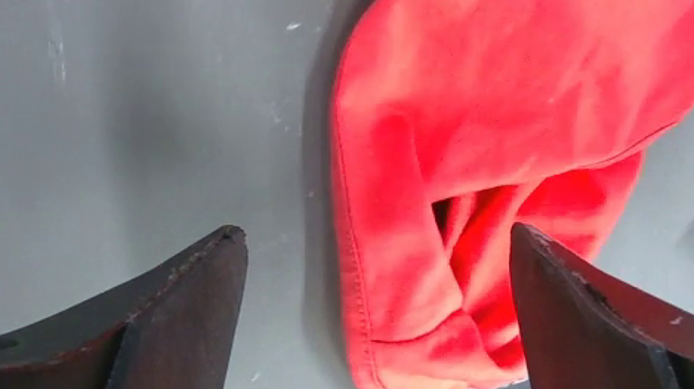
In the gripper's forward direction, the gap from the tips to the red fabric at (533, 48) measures 6.1 cm.
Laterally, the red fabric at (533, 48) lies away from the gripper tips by 4.8 cm to the right.
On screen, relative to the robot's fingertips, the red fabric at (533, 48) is higher.
